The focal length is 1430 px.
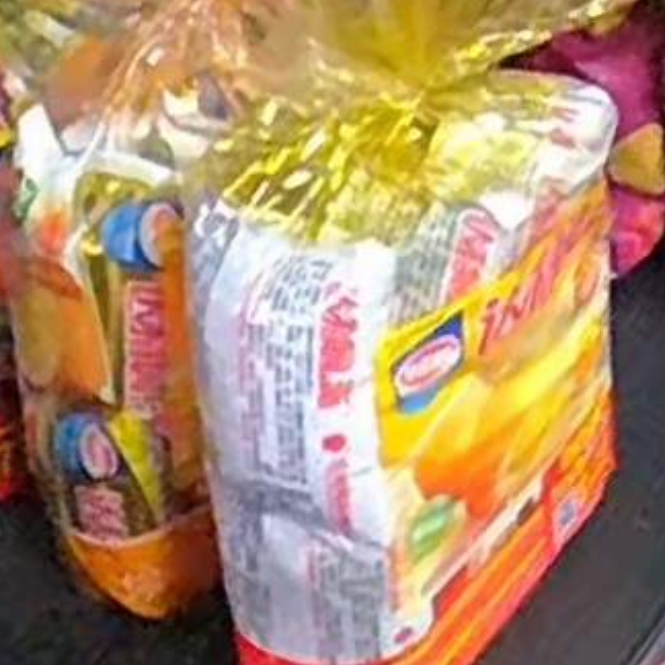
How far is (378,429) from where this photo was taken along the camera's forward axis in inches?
16.01

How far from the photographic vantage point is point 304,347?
385mm

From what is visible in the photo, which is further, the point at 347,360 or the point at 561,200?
the point at 561,200

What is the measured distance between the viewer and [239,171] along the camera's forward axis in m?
0.409

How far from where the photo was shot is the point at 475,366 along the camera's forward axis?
42.4cm

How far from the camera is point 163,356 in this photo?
1.519 feet

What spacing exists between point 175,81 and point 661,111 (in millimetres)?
260

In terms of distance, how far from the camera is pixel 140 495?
498 mm

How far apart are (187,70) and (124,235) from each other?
0.199ft

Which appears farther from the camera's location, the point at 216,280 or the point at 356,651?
the point at 356,651

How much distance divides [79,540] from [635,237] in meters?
0.304

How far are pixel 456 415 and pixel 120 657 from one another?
26.2 centimetres

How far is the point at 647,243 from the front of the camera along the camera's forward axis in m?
0.670

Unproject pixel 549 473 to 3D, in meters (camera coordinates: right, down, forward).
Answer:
(0.077, 0.050, 0.509)

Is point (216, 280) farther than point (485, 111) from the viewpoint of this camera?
No

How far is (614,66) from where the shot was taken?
0.626m

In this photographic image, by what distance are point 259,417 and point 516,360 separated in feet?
0.309

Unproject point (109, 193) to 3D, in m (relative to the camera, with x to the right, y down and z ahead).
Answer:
(-0.069, -0.043, 0.450)

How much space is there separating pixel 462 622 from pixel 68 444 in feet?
0.474

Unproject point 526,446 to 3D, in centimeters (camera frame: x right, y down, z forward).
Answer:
(6.5, 3.8, 47.9)

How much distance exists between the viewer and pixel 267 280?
0.389 m
